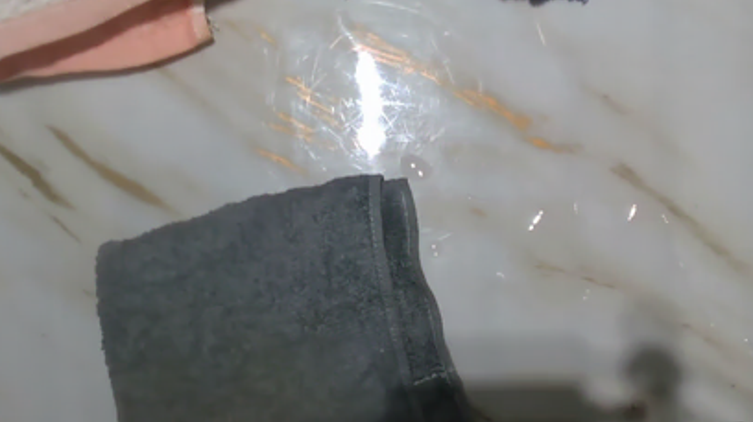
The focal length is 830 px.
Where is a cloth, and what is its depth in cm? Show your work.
Position in the image: (283, 375)
Opposite edges: (113, 392), (440, 332)
Size in the image = √((440 − 113)² + (392 − 332)²) = 332 px
Real size ≈ 15.9 cm
Depth = focal length × real size ÷ size in the image = 830 × 15.9 ÷ 332 = 39.8 cm
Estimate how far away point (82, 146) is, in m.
0.43
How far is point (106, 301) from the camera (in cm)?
39.4
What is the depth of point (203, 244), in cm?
38.9
